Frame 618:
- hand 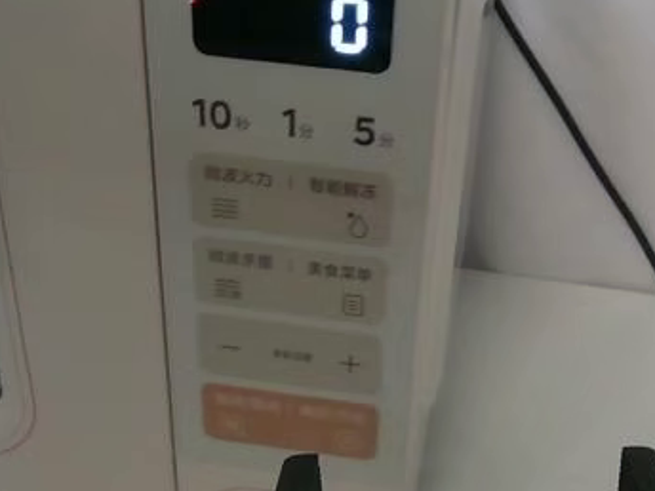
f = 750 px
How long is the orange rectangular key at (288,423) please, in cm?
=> 5.8 centimetres
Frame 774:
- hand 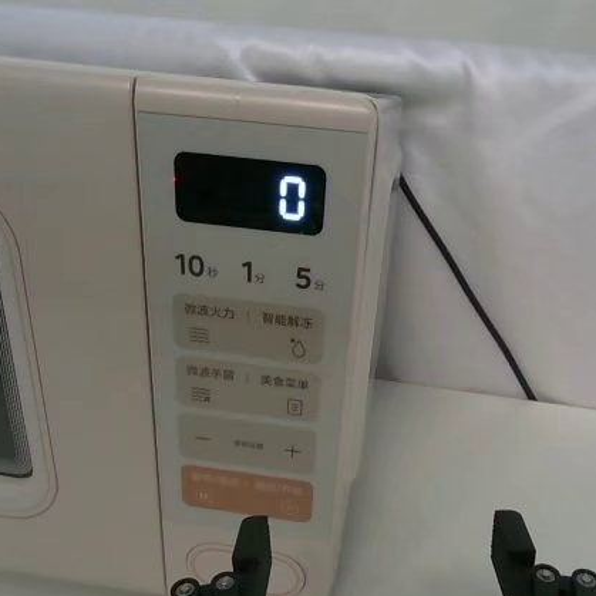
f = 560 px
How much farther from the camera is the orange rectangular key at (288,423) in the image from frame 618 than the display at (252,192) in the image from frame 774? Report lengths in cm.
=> 5.4 centimetres
